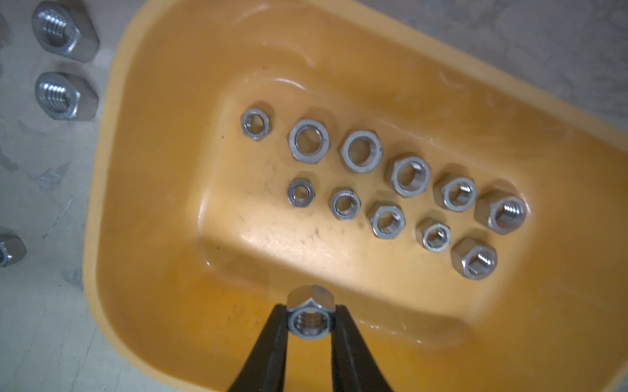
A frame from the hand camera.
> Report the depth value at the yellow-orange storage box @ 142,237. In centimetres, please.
11.2 centimetres
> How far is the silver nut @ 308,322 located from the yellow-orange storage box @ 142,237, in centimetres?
9.2 centimetres
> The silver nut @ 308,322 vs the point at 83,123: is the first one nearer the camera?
yep
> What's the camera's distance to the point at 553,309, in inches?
5.4 inches
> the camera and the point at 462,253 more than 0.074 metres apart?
yep
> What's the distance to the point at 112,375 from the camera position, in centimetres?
18.7 centimetres
